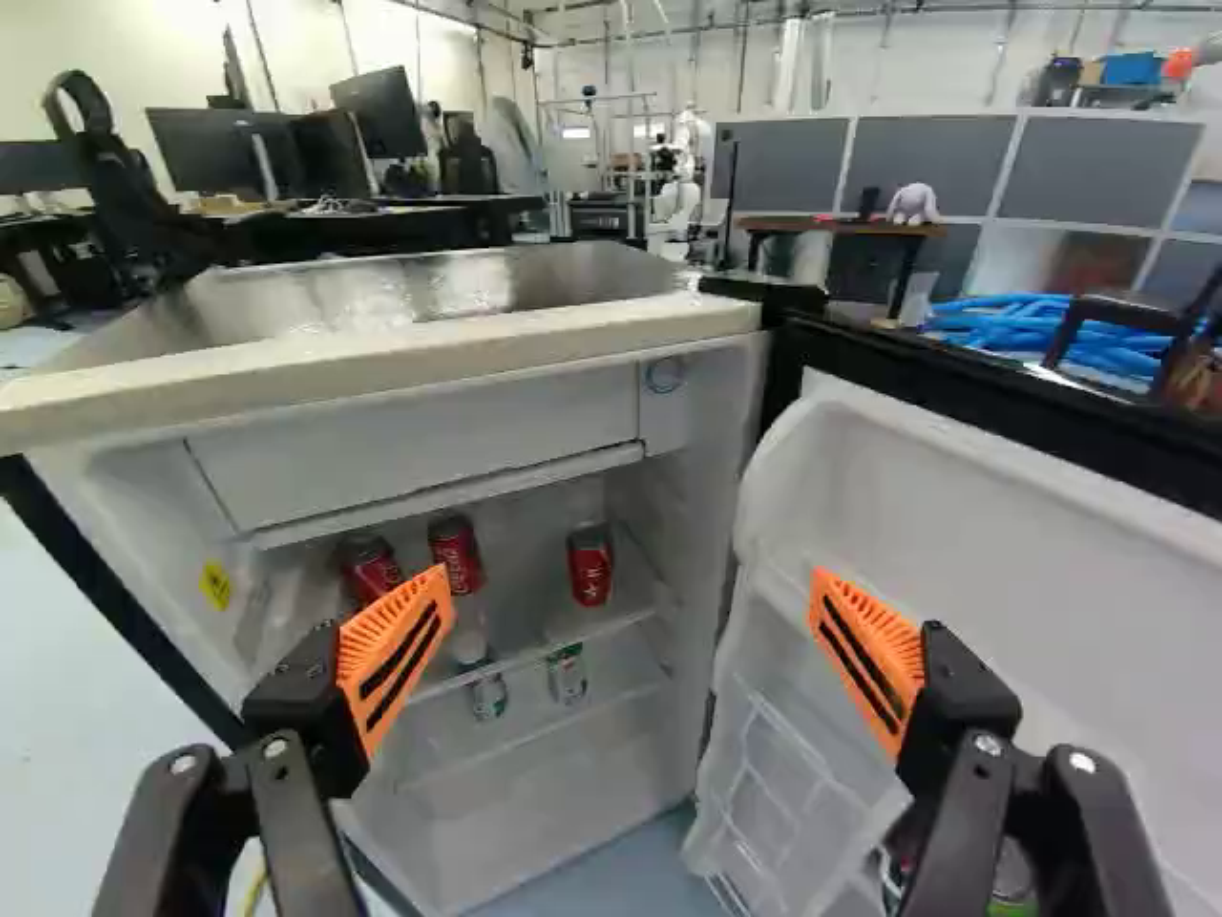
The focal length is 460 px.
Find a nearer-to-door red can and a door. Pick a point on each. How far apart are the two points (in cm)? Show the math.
Nearer-to-door red can: at (589, 566), depth ≈ 56.1 cm
Door: at (955, 526), depth ≈ 26.4 cm
Gap across the image ≈ 25.3 cm
Depth gap = 56.1 − 26.4 = 29.7 cm
Total distance = √(gap across the image² + depth gap²) = √(25.3² + 29.7²) = 39.0 cm
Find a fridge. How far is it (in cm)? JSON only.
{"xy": [442, 356], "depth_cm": 25.4}
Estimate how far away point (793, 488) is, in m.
0.316
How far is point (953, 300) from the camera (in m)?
2.836
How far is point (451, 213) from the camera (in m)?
1.636
